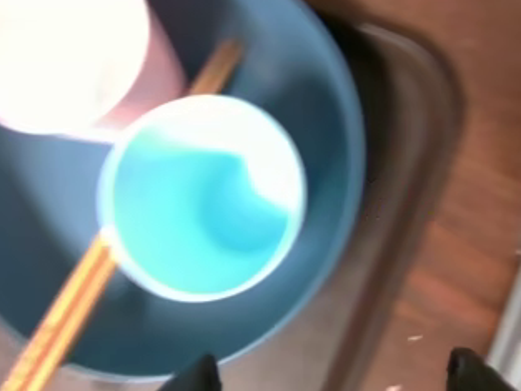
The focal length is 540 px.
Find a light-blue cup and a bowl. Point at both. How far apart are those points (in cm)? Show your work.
Light-blue cup: pixel (203, 175), depth ≈ 27.0 cm
Bowl: pixel (15, 177), depth ≈ 28.6 cm
Gap in the image plane ≈ 10.4 cm
Depth gap = 28.6 - 27.0 = 1.6 cm
Straight-line distance = √(gap in the image plane² + depth gap²) = √(10.4² + 1.6²) = 10.5 cm
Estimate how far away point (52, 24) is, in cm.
22.2
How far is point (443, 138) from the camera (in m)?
0.29
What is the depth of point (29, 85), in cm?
21.6
